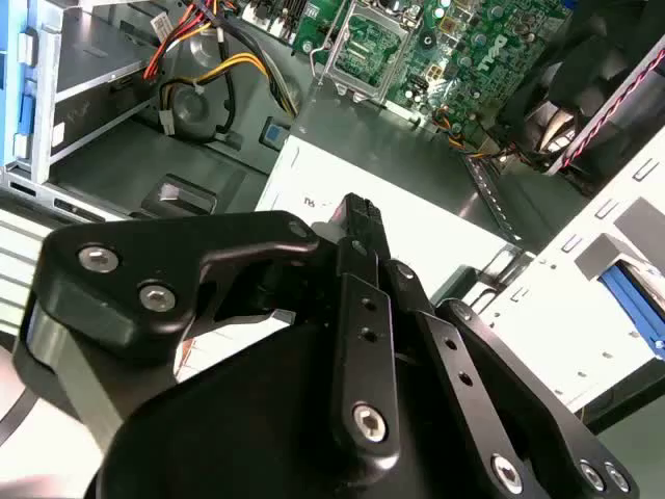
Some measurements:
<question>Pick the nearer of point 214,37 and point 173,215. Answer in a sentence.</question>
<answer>Depth-wise, of point 214,37 and point 173,215, the nearer is point 173,215.</answer>
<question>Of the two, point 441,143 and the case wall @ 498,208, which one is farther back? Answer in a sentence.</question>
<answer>Of point 441,143 and the case wall @ 498,208, the one sitting further away is point 441,143.</answer>
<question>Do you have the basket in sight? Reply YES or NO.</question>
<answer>NO</answer>
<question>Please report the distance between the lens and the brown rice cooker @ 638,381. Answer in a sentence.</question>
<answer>This image doesn't seem to have a brown rice cooker in it.</answer>
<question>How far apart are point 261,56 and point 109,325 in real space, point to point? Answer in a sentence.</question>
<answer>Going straight from point 261,56 to point 109,325 covers 10.6 inches.</answer>
